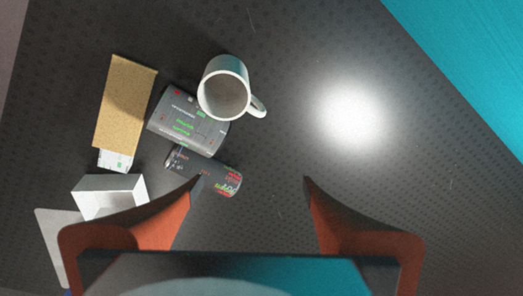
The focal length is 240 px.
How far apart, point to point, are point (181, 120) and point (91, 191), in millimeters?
Roughly 231 millimeters

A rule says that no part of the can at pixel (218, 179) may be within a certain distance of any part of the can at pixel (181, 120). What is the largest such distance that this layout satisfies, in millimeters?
Roughly 14 millimeters

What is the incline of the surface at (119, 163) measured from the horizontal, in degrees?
Roughly 0 degrees

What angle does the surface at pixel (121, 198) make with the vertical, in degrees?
Roughly 90 degrees

